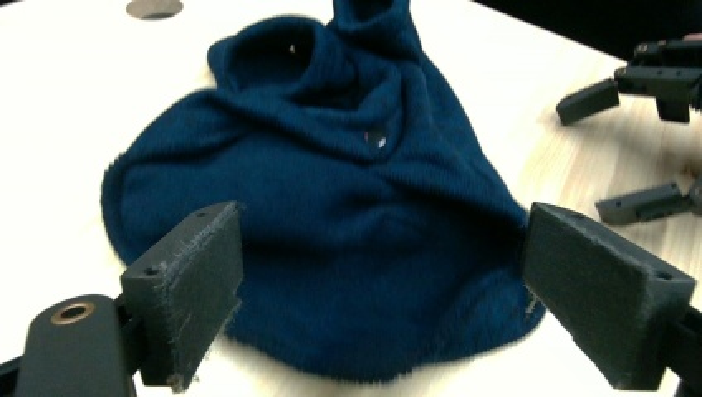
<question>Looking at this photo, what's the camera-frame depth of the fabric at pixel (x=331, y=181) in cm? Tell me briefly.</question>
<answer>Roughly 17.0 centimetres from the viewpoint.</answer>
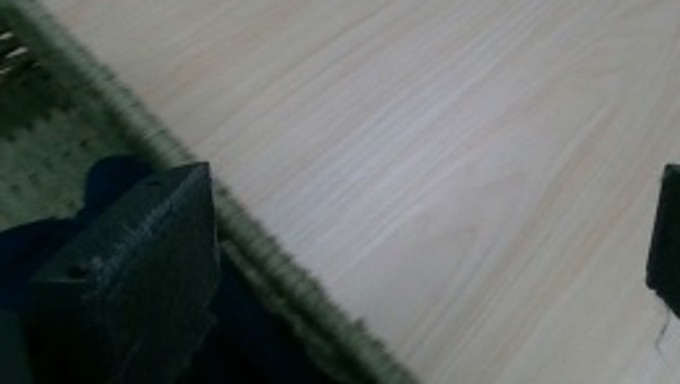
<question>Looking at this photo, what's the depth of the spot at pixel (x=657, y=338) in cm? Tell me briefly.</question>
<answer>Roughly 23.8 centimetres from the viewpoint.</answer>
